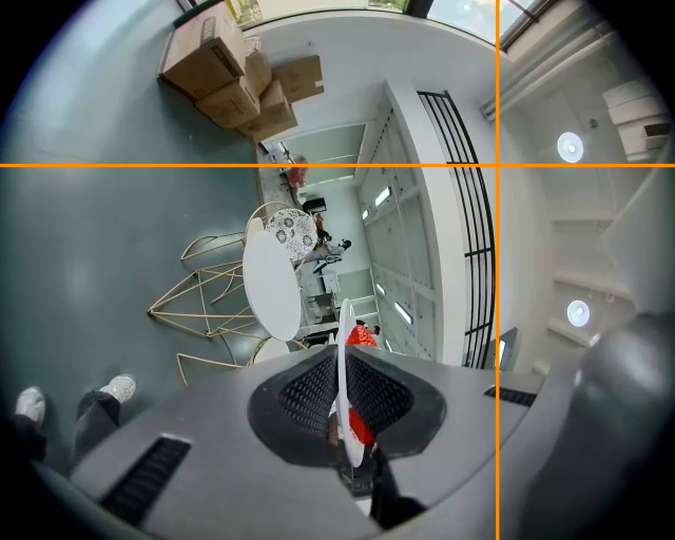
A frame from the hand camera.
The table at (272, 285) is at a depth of 2.1 feet.
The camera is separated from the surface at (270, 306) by 1.9 feet.
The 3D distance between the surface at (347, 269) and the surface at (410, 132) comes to 17.0 feet.
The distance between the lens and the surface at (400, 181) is 9.9 feet.
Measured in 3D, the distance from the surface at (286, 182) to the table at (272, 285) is 15.3 feet.
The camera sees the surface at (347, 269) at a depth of 21.3 feet.
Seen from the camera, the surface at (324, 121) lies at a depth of 8.4 feet.
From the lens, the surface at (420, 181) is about 6.5 feet away.
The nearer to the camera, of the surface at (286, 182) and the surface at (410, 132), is the surface at (410, 132).
